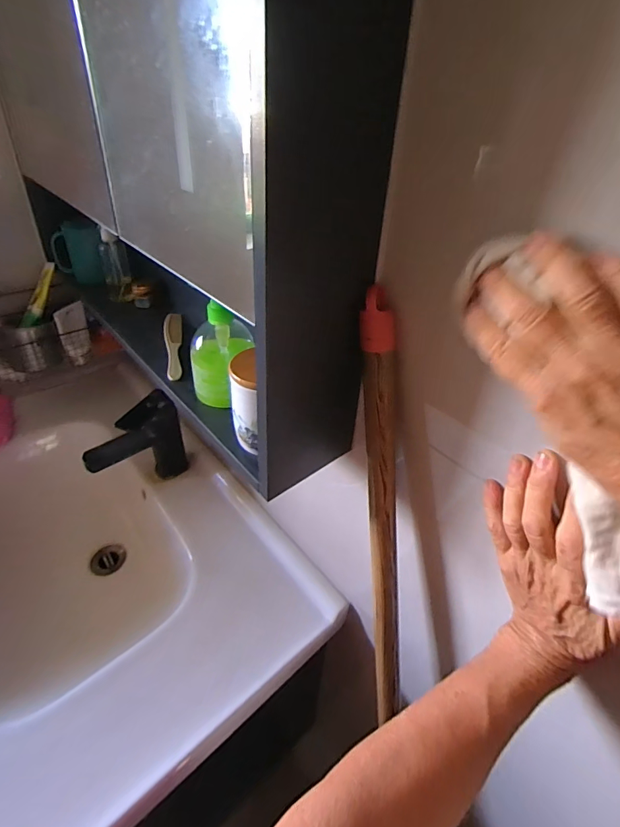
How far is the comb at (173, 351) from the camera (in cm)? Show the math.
Opposite edges: (173, 313), (173, 381)
True size ≈ 9.7 cm
Size in the image = 381 - 313 = 68 px
Focal length ≈ 420 px
Distance = focal length * true size / size in the image = 420 * 9.7 / 68 = 59.9 cm
